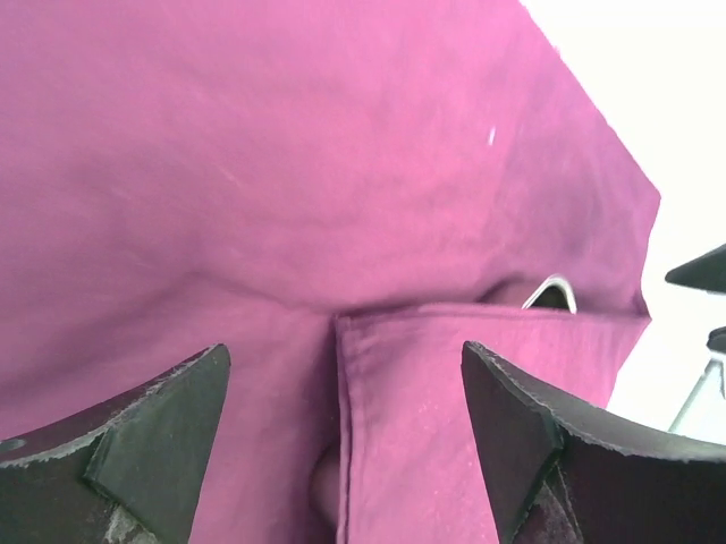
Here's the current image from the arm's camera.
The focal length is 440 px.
Exercise: find the lateral displacement from the fingertips to the purple cloth at x=230, y=172. Tell me briefly. -> Just about 0.057 m to the left.
Along the approach vector, what's the offset from the TCP to the purple cloth at x=230, y=172? Tell me briefly. -> About 0.095 m, forward only.
